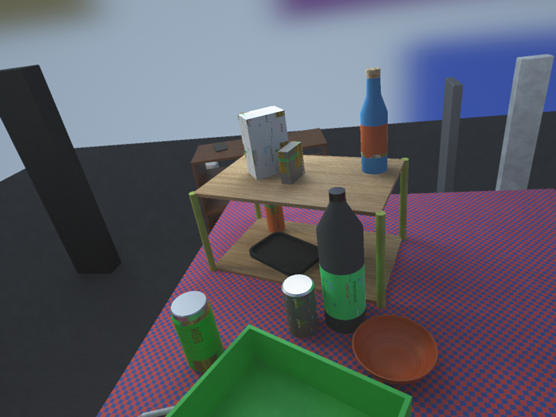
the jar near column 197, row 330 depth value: 67.6 centimetres
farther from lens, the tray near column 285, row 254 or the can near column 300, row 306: The tray
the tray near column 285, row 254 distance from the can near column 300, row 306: 30.7 centimetres
